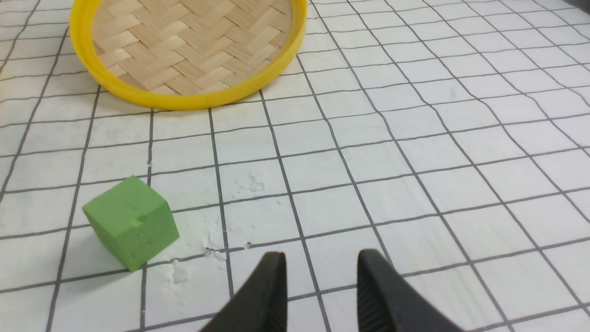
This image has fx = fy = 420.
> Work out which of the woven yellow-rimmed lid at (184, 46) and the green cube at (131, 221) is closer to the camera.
The green cube
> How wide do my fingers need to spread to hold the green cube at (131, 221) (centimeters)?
4.7 centimeters
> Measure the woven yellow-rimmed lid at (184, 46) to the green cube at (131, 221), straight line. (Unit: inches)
9.2 inches
